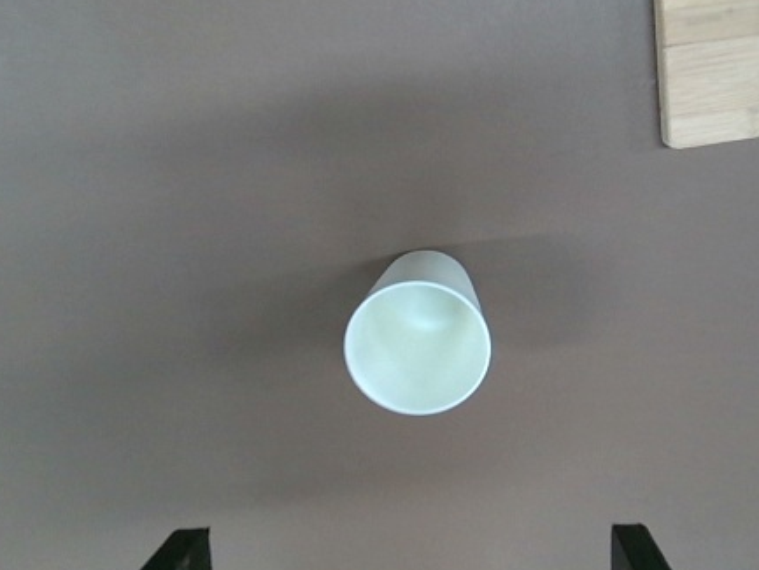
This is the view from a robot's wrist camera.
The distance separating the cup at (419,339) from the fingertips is 257 mm.
